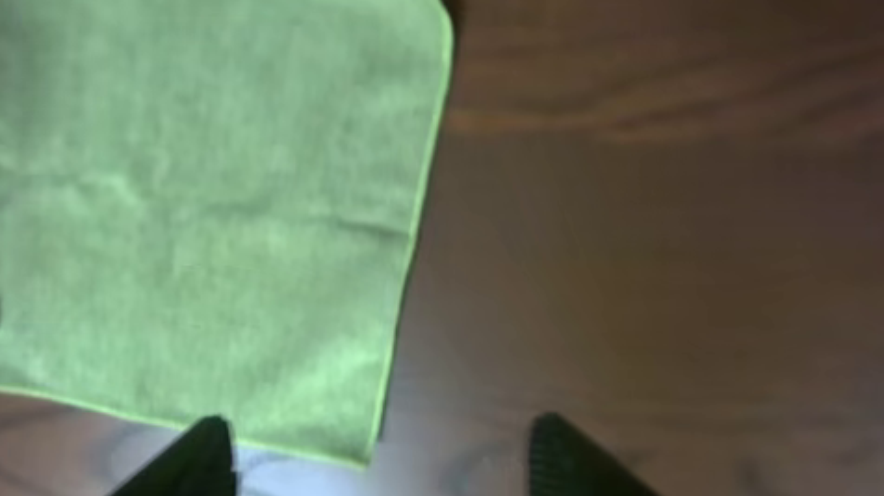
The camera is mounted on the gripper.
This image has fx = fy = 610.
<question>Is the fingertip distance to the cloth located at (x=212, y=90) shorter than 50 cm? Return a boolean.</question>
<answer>true</answer>
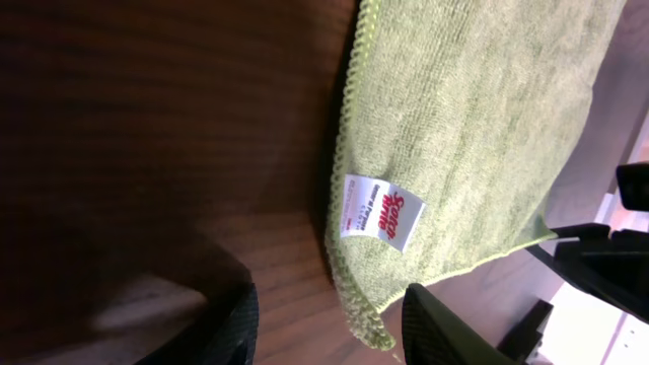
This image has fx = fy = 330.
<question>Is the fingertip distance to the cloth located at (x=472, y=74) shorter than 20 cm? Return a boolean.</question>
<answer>true</answer>
